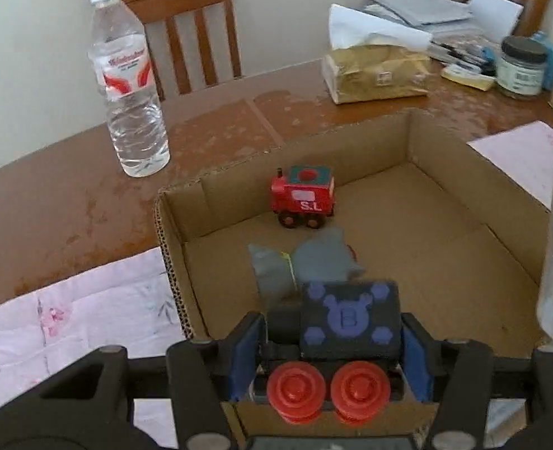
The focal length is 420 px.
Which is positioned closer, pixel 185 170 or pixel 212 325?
pixel 212 325

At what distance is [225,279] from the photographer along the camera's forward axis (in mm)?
324

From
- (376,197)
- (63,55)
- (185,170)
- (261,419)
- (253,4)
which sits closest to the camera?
(261,419)

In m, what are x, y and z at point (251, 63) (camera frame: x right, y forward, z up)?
(-0.090, 1.251, 0.507)

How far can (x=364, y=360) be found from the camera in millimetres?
126

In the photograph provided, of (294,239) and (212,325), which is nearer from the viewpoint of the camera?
(212,325)

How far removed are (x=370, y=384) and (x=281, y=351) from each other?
0.102ft

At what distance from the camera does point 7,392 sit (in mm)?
275

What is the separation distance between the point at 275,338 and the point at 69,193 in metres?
0.41

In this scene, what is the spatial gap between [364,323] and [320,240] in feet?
0.52

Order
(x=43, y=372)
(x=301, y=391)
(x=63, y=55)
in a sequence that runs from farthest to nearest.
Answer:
(x=63, y=55) → (x=43, y=372) → (x=301, y=391)

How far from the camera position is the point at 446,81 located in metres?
0.55

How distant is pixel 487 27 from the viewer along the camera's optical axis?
3.688ft

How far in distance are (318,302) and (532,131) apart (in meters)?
0.45

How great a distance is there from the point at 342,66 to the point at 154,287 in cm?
34.7

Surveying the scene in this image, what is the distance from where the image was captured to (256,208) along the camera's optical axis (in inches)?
14.48

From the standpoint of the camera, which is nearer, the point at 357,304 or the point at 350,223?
the point at 357,304

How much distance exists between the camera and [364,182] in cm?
38.9

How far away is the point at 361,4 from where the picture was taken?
1245mm

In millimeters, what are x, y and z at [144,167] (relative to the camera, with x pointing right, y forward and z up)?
(-151, 453, 63)

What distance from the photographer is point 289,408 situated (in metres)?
0.12

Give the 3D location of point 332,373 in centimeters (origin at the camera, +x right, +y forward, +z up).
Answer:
(1.7, 12.5, -4.7)

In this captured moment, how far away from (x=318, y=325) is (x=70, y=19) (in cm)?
116.6
